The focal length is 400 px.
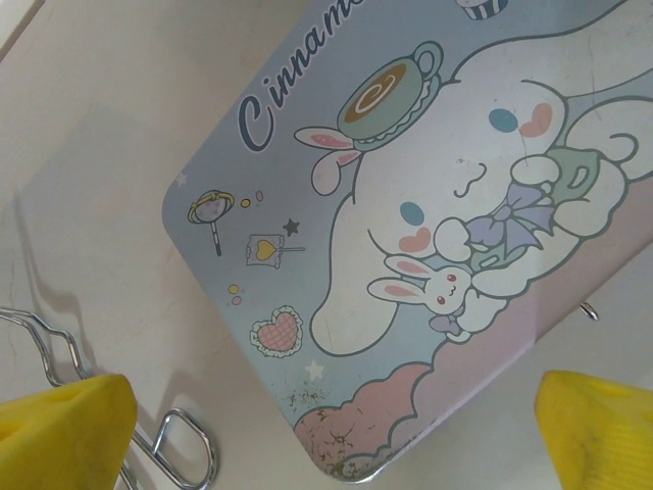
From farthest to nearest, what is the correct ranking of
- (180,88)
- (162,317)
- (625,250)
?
(180,88) > (162,317) > (625,250)

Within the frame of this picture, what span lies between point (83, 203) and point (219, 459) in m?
0.225

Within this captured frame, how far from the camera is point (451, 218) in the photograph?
0.111 m

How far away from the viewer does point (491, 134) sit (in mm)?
110

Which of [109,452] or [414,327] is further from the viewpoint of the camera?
[414,327]

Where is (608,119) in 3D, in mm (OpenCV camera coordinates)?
(69, -30, 98)

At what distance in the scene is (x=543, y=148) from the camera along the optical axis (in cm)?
10.3

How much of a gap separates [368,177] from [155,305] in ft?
0.651

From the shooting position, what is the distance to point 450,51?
118mm

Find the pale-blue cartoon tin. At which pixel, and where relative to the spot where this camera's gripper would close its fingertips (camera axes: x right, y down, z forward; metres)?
(408,204), offset (0.022, -0.046, 0.024)

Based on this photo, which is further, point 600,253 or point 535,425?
point 535,425

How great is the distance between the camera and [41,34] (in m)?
0.393

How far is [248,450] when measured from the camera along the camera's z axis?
216 mm

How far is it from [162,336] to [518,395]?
20.7 cm

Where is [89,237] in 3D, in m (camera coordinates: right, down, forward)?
(-0.184, -0.004, 0.308)

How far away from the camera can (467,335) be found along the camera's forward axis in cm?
10.5

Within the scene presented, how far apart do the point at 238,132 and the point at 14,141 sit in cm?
36.2

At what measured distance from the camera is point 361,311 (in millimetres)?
119
